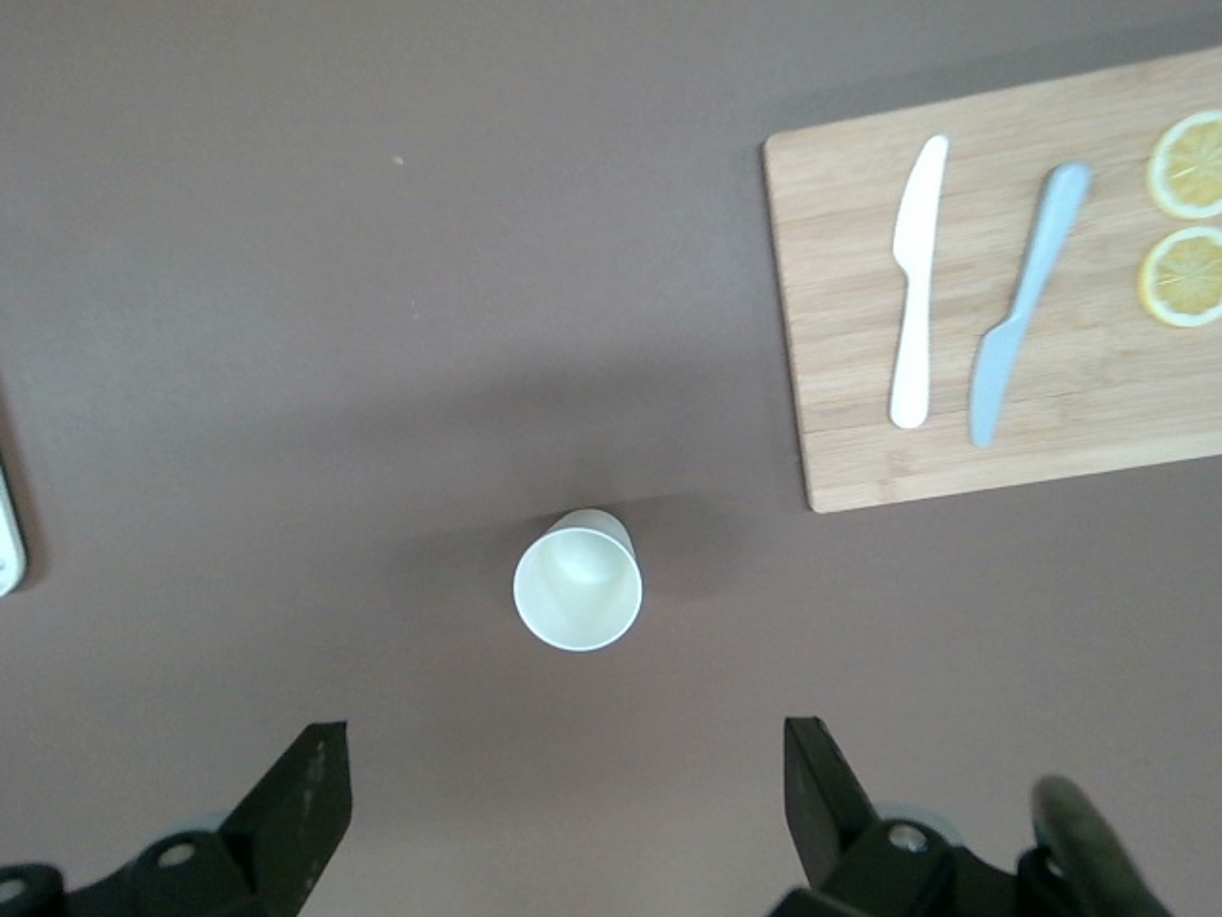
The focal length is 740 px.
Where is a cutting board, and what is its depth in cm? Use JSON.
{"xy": [1070, 419], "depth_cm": 46.8}
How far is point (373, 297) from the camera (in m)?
0.487
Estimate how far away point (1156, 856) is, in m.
0.534
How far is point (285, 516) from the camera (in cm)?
52.3
